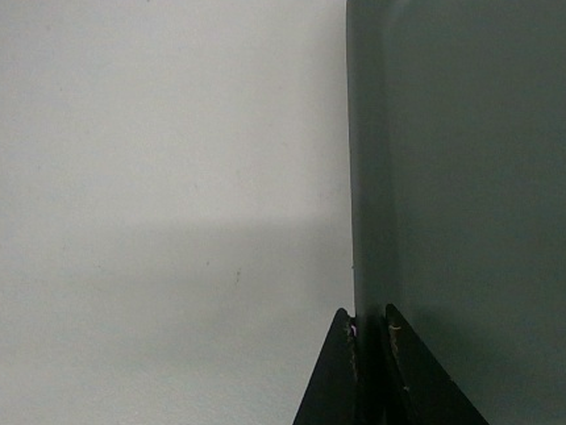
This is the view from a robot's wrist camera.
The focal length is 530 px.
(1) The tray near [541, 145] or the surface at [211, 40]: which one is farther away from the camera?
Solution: the surface at [211, 40]
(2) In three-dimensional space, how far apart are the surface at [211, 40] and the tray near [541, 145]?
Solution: 10.5 centimeters
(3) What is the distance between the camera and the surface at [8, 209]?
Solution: 15.6 centimeters
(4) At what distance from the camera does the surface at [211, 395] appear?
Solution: 11.6 centimeters
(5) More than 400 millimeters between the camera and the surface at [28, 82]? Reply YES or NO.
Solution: NO
